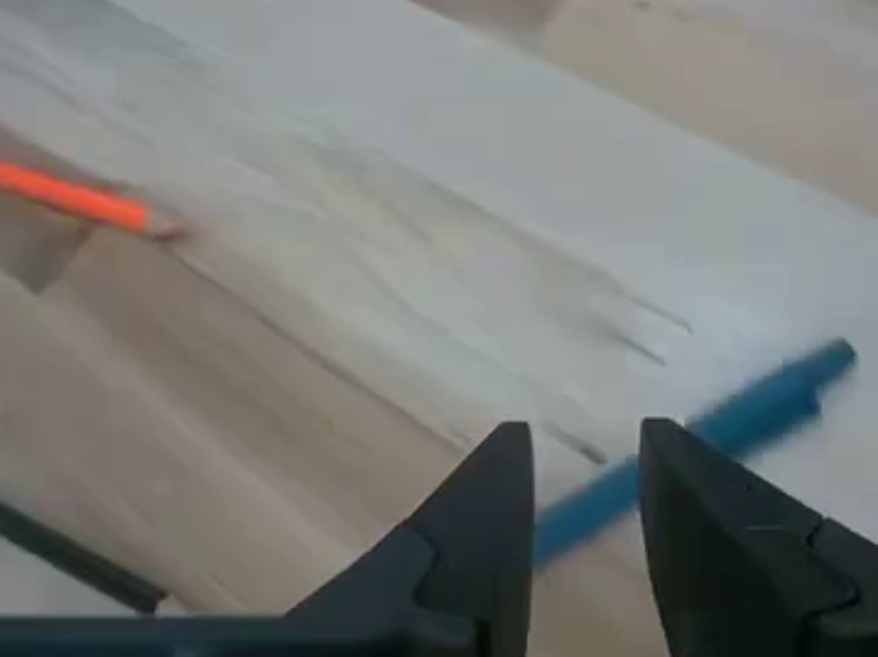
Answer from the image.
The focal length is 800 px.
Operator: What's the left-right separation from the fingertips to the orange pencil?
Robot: Probably 13.8 cm left.
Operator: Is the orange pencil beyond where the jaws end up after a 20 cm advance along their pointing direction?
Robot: no
